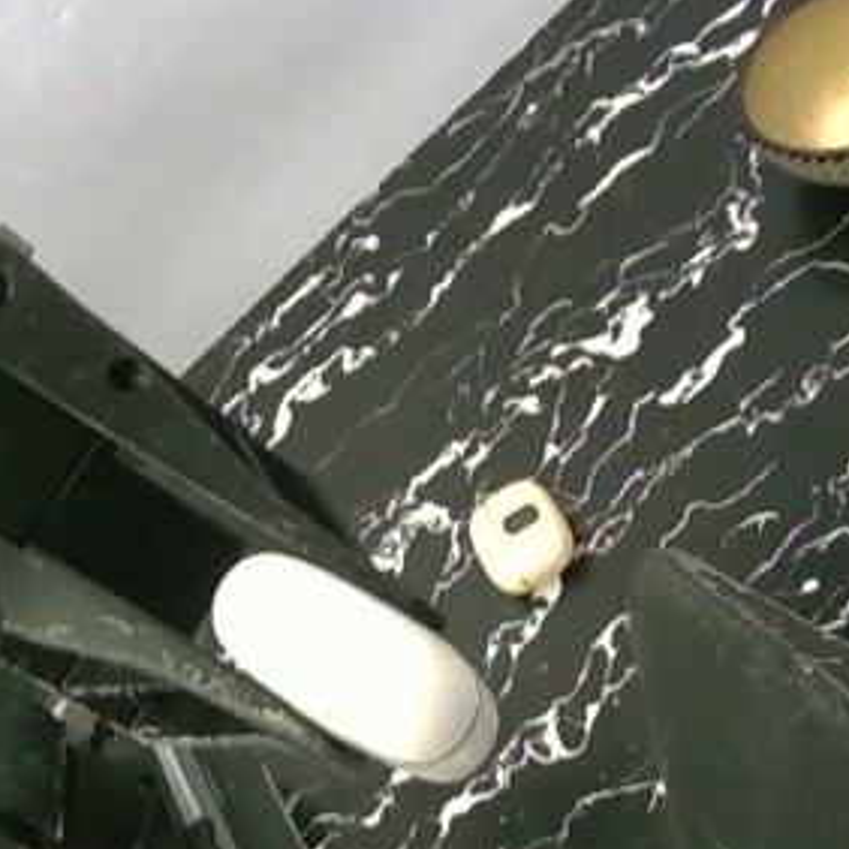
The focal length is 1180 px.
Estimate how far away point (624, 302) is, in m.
0.627
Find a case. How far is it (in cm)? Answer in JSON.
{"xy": [353, 657], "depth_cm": 19.9}
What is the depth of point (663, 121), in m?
0.673
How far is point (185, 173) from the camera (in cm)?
78.0
